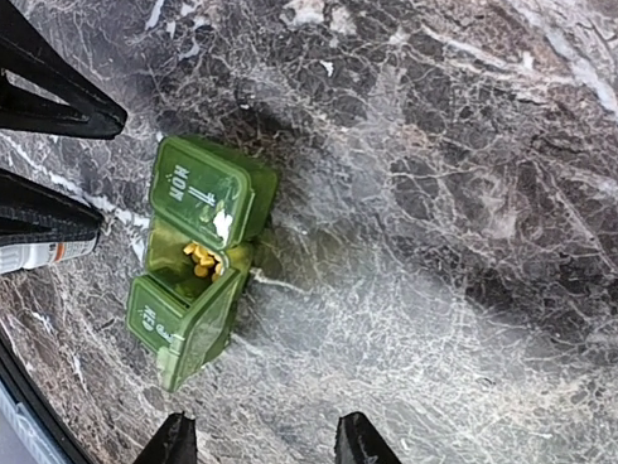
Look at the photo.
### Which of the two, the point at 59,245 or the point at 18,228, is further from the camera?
point at 59,245

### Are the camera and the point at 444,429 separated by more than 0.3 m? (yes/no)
No.

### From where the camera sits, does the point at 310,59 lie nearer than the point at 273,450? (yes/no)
Yes.

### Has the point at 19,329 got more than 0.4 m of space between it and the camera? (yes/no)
No.

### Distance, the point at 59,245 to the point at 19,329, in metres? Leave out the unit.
0.171

